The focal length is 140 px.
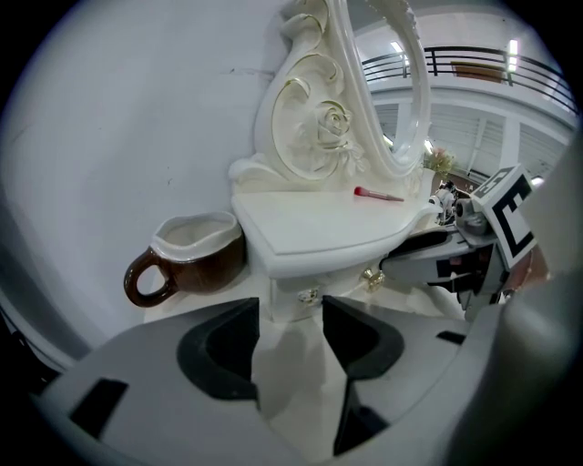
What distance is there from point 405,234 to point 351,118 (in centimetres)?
19.5

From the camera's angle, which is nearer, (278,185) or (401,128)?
(278,185)

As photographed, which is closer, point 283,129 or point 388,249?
point 388,249

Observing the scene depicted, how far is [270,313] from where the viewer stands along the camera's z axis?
4.44 inches

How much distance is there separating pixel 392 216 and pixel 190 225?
0.804 feet

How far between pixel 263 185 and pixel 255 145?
0.053 m

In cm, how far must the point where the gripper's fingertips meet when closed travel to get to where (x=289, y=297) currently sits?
1.9

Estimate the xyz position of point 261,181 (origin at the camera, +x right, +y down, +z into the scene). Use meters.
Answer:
(-0.035, -0.061, 0.154)

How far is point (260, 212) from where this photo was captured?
0.338ft

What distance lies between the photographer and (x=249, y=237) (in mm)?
82

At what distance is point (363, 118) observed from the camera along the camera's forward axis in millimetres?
168

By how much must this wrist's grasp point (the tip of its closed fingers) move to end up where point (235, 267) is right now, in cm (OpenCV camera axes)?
(-6.8, -1.7, 2.8)

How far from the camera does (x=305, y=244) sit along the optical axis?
6.7 cm

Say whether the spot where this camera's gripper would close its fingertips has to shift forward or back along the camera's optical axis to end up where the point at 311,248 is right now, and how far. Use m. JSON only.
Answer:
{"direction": "back", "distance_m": 0.046}

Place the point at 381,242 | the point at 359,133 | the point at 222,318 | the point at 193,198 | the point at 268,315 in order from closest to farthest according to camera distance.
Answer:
the point at 222,318 < the point at 381,242 < the point at 268,315 < the point at 193,198 < the point at 359,133

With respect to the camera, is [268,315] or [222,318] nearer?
[222,318]

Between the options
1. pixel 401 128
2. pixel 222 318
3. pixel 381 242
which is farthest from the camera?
pixel 401 128

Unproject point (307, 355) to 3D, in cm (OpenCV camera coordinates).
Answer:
(1.3, 9.9, 8.9)

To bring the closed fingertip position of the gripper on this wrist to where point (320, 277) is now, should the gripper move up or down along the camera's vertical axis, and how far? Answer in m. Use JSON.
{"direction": "up", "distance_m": 0.022}

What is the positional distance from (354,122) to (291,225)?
222 millimetres

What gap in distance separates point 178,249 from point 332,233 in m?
0.116

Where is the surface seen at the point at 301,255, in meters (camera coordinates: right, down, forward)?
(0.004, 0.010, 0.061)

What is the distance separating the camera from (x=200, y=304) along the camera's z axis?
11.6 cm

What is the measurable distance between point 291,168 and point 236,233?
0.101 m

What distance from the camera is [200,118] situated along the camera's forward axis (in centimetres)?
11.4

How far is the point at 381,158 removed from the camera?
0.227 m

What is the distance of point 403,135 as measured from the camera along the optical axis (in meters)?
0.340
